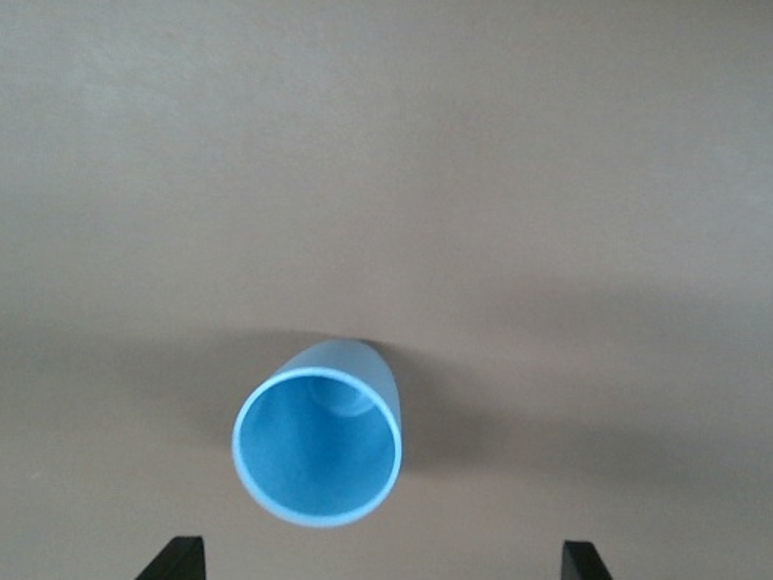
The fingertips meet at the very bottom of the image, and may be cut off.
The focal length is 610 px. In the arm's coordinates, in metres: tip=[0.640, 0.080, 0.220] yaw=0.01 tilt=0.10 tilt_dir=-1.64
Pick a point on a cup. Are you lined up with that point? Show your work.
Cup: pixel (319, 428)
Going straight down, the gripper lands at: (410, 352)
Gap right in the image: about -0.056 m
Gap up in the image: about -0.041 m
Image right, in the arm's axes = (cos(yaw), sin(yaw)) = (cos(0.01), sin(0.01)) = (1.000, 0.010)
Image up, in the arm's axes = (-sin(yaw), cos(yaw)) = (-0.010, 1.000)
Move = gap right * image right + gap up * image up = -0.056 * (1.000, 0.010) + (-0.041) * (-0.010, 1.000) = (-0.056, -0.042) m
Target = tip + move = (0.640, 0.080) + (-0.056, -0.042) = (0.584, 0.038) m
Distance to move = sqrt((-0.056)^2 + (-0.042)^2) = 0.070 m
Lined up (within 0.02 m)? 0.070 >= 0.02, so no
